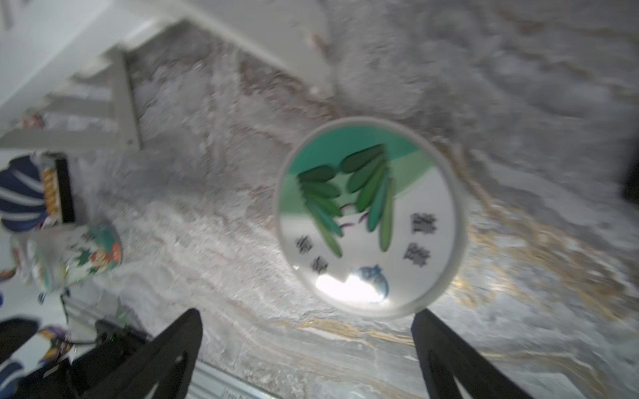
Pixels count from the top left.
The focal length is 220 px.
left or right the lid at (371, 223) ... right
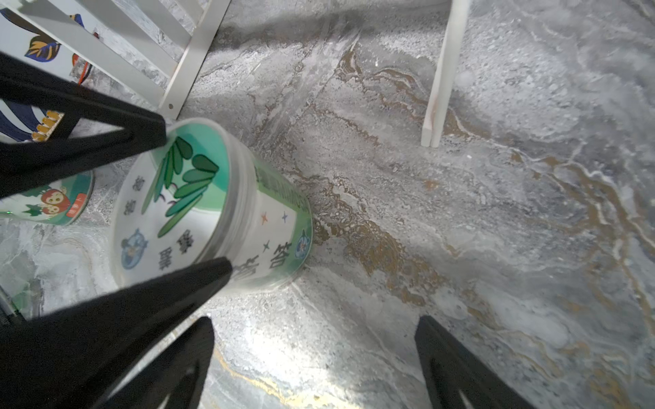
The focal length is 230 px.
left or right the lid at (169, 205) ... left
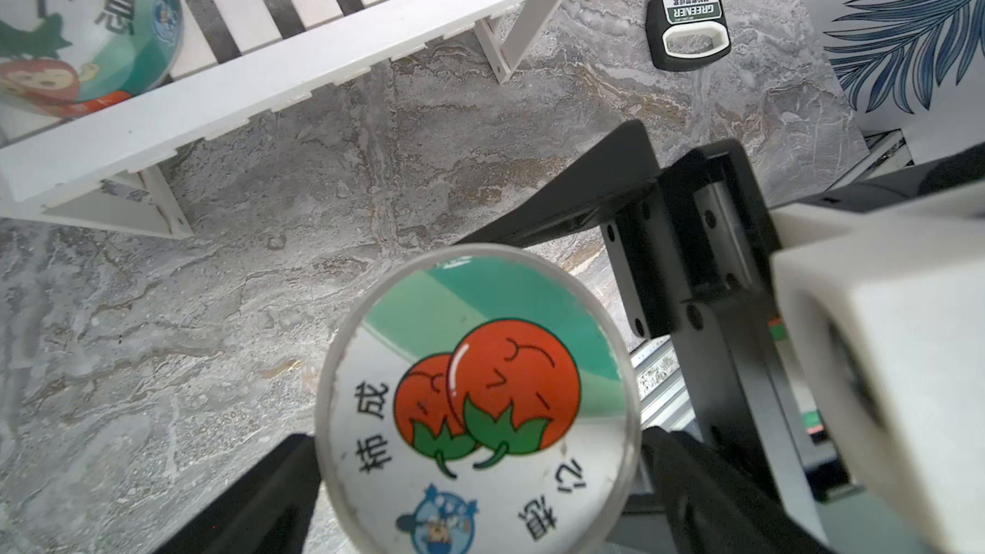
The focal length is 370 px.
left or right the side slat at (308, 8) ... left
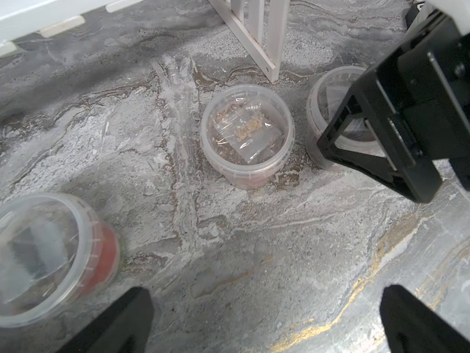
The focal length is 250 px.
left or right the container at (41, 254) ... left
